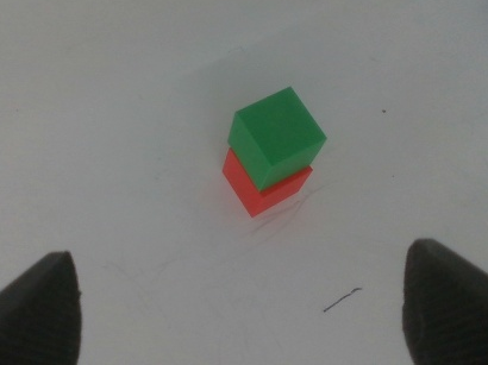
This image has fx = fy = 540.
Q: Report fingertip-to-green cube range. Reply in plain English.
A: That's about 0.264 metres.
